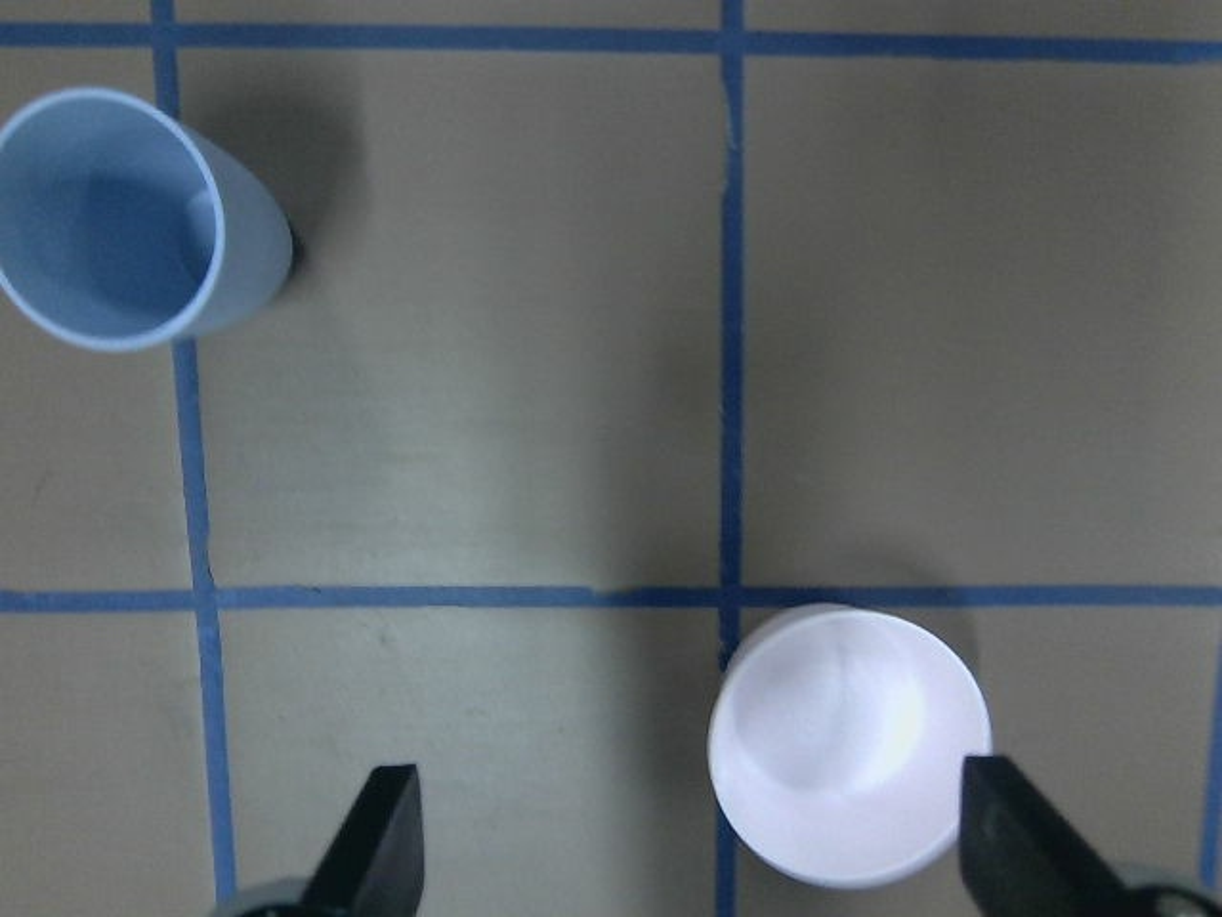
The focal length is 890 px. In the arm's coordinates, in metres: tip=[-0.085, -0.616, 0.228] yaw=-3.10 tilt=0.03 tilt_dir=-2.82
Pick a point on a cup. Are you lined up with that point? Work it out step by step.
Cup: at (142, 239)
Where the gripper would land: (633, 531)
Gap right in the picture ~ -0.200 m
Gap up in the picture ~ 0.131 m
Picture right, in the arm's axes = (cos(yaw), sin(yaw)) = (cos(-3.10), sin(-3.10)) = (-0.999, -0.042)
Picture up, in the arm's axes = (-sin(yaw), cos(yaw)) = (0.042, -0.999)
Move = gap right * picture right + gap up * picture up = -0.200 * (-0.999, -0.042) + 0.131 * (0.042, -0.999) = (0.205, -0.122) m
Target = tip + move = (-0.085, -0.616) + (0.205, -0.122) = (0.120, -0.738) m
Length of the move = sqrt(0.205**2 + (-0.122)**2) = 0.239 m
Lined up (within 0.02 m)? 0.239 >= 0.02, so no
